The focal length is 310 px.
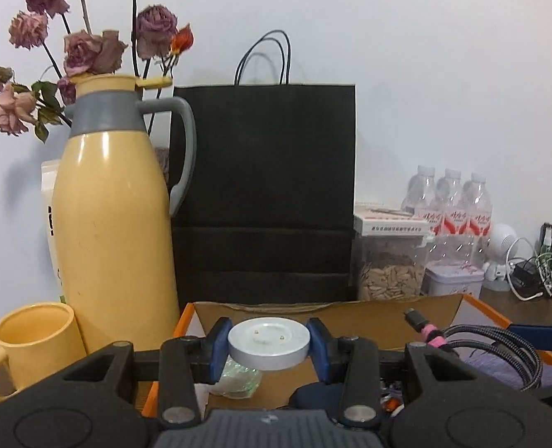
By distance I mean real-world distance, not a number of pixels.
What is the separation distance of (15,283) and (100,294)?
0.513 metres

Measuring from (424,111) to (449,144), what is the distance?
0.267ft

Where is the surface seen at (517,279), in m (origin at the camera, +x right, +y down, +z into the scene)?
(0.529, 0.107, 0.513)

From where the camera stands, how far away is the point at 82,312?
0.262 meters

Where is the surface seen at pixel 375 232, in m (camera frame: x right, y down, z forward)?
(0.124, 0.010, 0.373)

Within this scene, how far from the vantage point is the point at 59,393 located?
52 millimetres

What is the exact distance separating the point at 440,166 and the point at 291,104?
0.324 metres

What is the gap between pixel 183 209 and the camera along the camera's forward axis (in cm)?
41.3

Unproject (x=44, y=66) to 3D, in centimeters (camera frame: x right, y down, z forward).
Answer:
(-47.5, -34.2, 44.4)

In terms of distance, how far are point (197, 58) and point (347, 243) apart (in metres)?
0.395

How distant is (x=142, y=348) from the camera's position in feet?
0.940

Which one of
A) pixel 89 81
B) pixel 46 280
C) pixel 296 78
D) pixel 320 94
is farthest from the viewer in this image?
pixel 46 280

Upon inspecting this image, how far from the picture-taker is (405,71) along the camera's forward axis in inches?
19.24

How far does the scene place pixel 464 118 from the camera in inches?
19.99

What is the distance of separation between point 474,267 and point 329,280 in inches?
10.40

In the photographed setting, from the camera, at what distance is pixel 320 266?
42.3 centimetres

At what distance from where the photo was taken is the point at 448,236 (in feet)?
1.620

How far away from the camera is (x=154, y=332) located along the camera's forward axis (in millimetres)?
299

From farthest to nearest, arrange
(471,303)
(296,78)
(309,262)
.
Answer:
(296,78) > (309,262) > (471,303)

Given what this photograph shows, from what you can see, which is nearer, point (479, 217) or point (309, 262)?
point (309, 262)

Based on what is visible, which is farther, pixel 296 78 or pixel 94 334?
pixel 296 78

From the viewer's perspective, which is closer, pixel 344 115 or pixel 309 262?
pixel 344 115

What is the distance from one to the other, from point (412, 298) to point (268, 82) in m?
0.399
